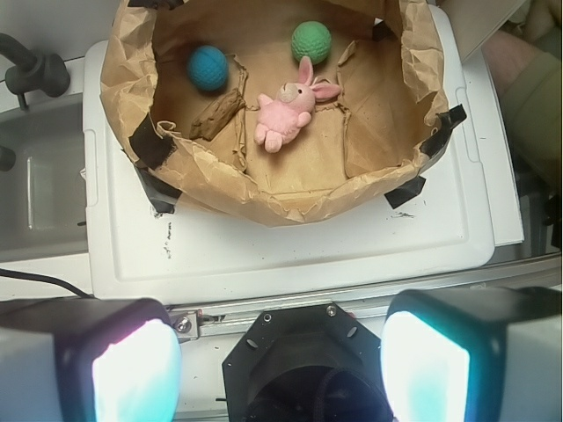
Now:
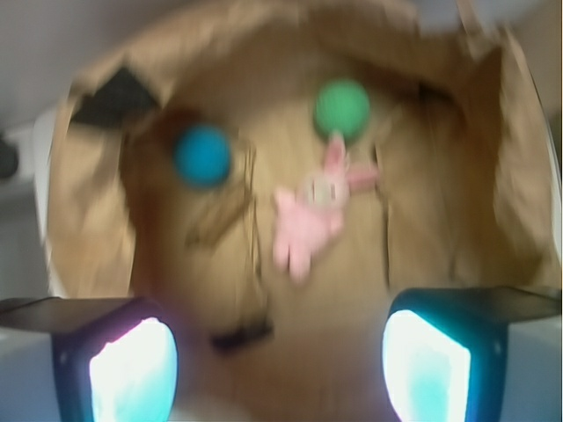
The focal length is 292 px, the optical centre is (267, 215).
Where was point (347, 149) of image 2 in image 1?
[315, 73]
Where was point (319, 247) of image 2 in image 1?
[288, 132]
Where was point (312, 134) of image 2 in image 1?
[290, 64]
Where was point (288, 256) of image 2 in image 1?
[264, 136]
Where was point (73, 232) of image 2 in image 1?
[121, 64]
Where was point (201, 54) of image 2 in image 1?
out of view
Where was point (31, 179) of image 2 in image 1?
[79, 93]
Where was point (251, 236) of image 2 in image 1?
[239, 130]
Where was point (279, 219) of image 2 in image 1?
[260, 112]
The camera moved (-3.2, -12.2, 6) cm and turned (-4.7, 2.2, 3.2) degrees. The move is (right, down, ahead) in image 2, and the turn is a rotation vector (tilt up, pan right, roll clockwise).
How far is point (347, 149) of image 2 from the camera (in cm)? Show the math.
Same point in image 1: (315, 73)
Lens distortion: small
Without the rotation = (315, 73) rotated by (4.7, -2.2, -3.2) degrees = (296, 41)
Disparity in y = 41 - 149 = -108 px
Pixels from centre = 41 - 215 = -174 px
Depth = (focal length * move down - pixels from centre * move ahead) / disparity = (292 * (-12.2) - (-174) * 6) / (-108) = (-3562.4 - (-1044)) / (-108) = -2518.4 / (-108) = 23.3 cm
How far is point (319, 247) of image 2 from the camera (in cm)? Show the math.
Same point in image 1: (288, 132)
Lens distortion: small
Without the rotation = (288, 132) rotated by (4.7, -2.2, -3.2) degrees = (272, 105)
Disparity in y = 105 - 247 = -142 px
Pixels from centre = 105 - 215 = -110 px
Depth = (focal length * move down - pixels from centre * move ahead) / disparity = (292 * (-12.2) - (-110) * 6) / (-142) = (-3562.4 - (-660)) / (-142) = -2902.4 / (-142) = 20.4 cm
